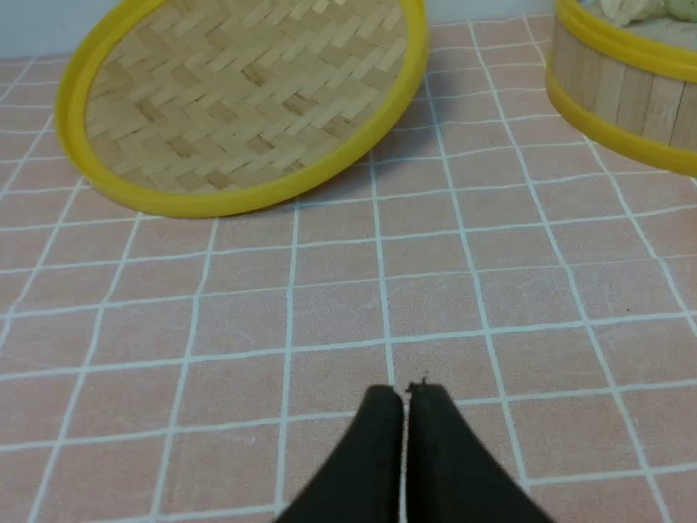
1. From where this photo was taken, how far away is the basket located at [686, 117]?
36.4 centimeters
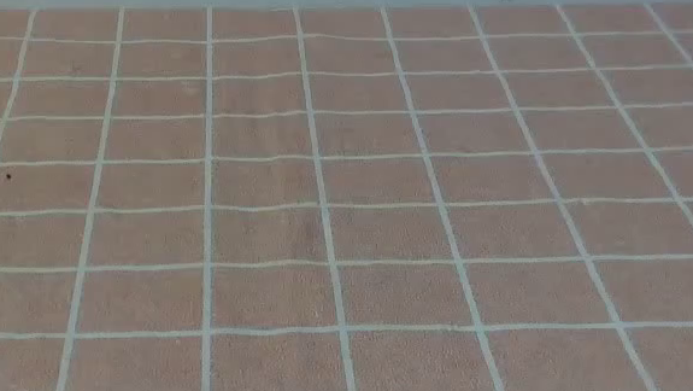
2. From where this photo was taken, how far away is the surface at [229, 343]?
37.2 centimeters
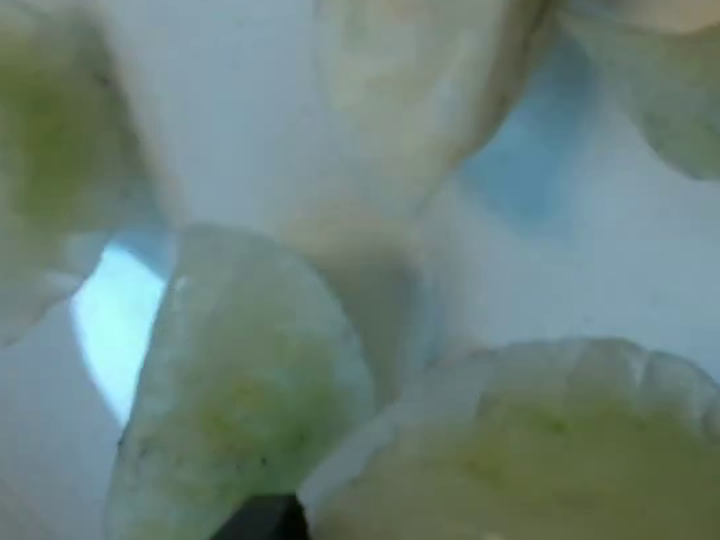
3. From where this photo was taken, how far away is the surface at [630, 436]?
11.4 centimeters
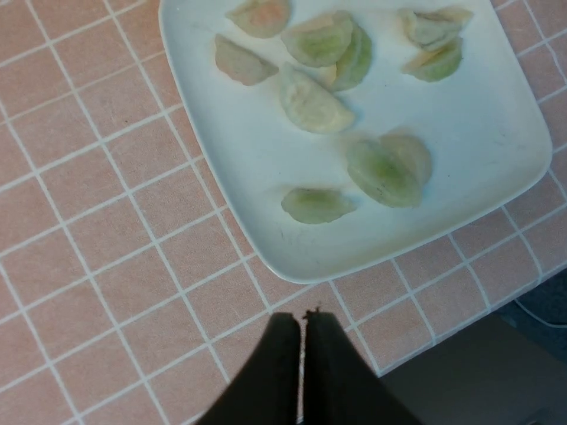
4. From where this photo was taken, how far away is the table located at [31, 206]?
36.0 centimeters
